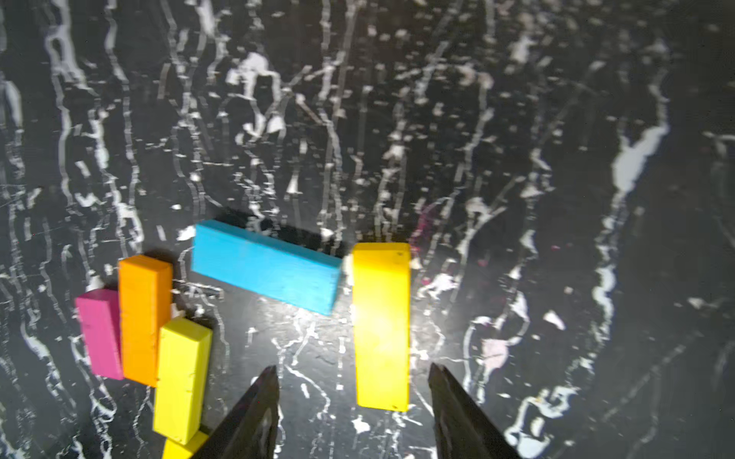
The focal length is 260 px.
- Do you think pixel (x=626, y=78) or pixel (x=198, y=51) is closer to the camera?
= pixel (x=626, y=78)
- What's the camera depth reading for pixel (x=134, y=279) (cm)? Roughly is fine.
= 17
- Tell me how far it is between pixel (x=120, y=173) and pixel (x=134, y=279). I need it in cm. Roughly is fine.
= 7
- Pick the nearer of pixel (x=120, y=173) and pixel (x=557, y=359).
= pixel (x=557, y=359)
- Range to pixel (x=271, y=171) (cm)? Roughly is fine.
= 15
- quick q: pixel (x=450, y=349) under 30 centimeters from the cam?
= yep
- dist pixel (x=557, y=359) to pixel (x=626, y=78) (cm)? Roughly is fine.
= 13
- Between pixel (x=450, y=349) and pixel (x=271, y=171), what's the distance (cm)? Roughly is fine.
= 14
